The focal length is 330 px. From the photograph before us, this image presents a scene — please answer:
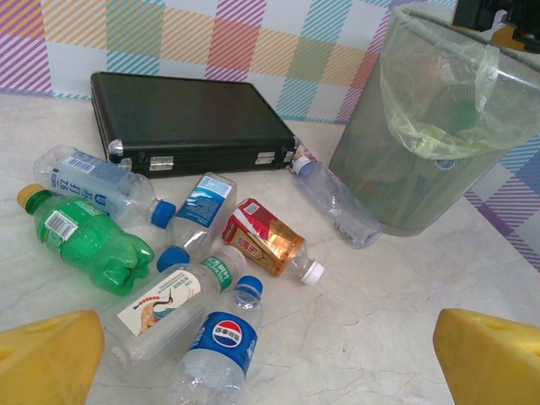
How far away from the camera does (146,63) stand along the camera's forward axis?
23.40 inches

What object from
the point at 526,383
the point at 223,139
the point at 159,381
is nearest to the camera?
the point at 526,383

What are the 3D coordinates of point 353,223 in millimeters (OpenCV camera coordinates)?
(131, 29, 493)

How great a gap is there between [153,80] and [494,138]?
1.659 ft

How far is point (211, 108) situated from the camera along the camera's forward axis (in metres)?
0.547

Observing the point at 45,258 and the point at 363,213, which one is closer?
the point at 45,258

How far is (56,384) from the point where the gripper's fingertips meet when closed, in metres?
0.052

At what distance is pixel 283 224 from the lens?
414mm

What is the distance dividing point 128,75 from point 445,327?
0.585m

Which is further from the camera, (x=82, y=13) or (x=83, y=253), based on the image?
(x=82, y=13)

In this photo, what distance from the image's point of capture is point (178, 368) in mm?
272

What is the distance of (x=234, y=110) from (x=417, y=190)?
1.041 ft

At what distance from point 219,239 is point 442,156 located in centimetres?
31.0

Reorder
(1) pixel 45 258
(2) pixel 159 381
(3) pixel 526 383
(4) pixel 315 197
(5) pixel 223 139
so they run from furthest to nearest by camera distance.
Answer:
(4) pixel 315 197 → (5) pixel 223 139 → (1) pixel 45 258 → (2) pixel 159 381 → (3) pixel 526 383

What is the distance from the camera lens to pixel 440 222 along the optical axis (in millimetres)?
631

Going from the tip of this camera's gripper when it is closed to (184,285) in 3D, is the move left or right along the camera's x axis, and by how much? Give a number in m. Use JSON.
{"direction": "left", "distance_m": 0.077}

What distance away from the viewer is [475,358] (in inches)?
3.02

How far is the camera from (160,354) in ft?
1.026

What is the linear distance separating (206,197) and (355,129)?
0.884ft

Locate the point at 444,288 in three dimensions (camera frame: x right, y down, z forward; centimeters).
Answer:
(27.5, 13.0, 50.4)

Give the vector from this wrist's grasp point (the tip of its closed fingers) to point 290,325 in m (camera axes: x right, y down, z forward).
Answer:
(0.029, 0.105, 0.288)

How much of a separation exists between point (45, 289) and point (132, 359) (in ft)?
0.441

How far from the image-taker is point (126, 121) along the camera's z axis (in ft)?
1.483

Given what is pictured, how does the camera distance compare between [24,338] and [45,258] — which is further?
[45,258]

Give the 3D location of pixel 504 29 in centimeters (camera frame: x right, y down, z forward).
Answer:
(35.0, -25.5, 48.0)

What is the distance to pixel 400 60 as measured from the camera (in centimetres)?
41.1

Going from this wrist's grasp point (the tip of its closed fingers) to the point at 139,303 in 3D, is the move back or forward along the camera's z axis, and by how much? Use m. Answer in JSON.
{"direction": "forward", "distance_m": 0.190}
